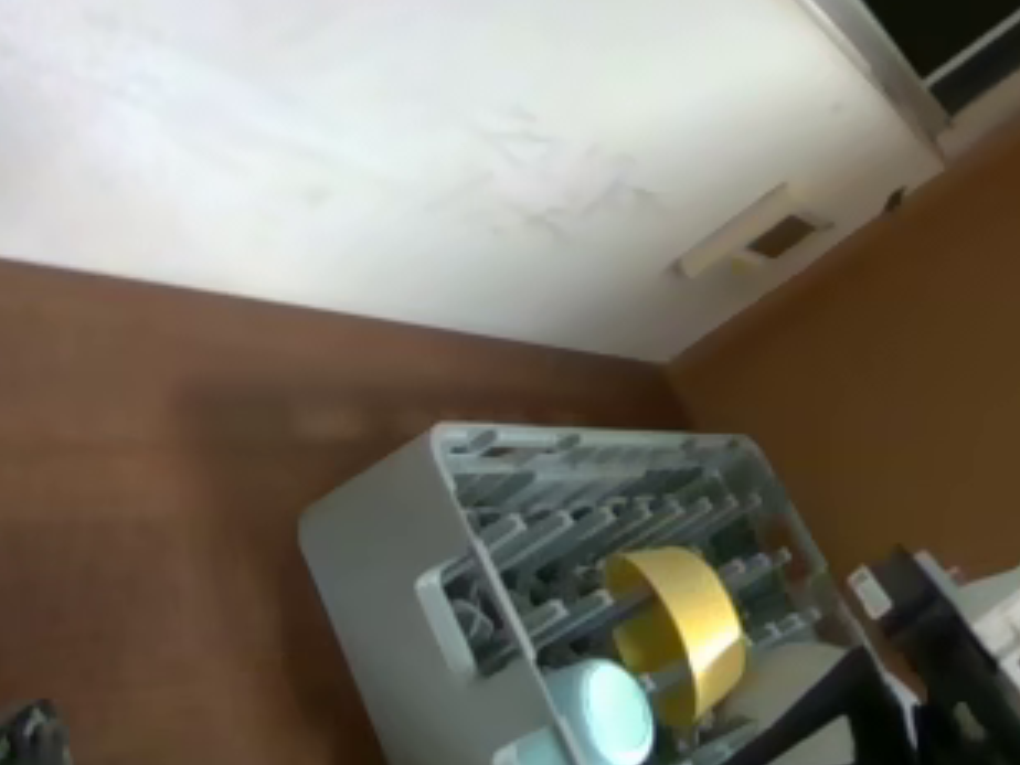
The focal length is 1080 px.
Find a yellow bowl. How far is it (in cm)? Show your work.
Location: (677, 624)
Endpoints: (637, 552), (714, 706)
Apparent size = sqrt((714 - 637)^2 + (706 - 552)^2) = 172 px
Actual size ≈ 10.5 cm
Depth = focal length * actual size / apparent size = 1080 * 10.5 / 172 = 65.9 cm
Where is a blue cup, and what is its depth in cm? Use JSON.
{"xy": [601, 720], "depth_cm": 53.7}
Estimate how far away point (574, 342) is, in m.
1.022
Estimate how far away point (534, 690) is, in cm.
52.0
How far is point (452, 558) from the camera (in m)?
0.547
